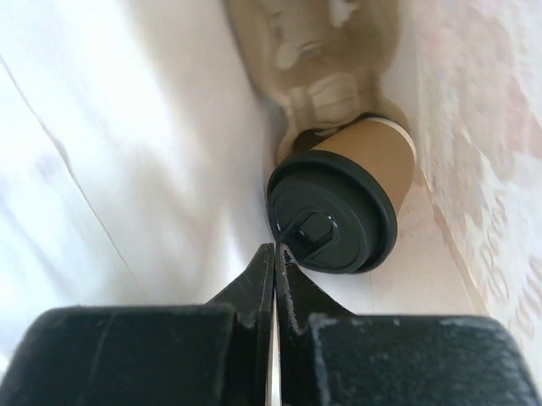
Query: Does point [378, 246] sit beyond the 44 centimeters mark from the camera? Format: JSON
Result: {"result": false}
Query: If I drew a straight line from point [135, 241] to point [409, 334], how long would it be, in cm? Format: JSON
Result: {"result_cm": 27.1}
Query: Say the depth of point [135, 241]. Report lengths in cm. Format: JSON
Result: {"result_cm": 27.0}
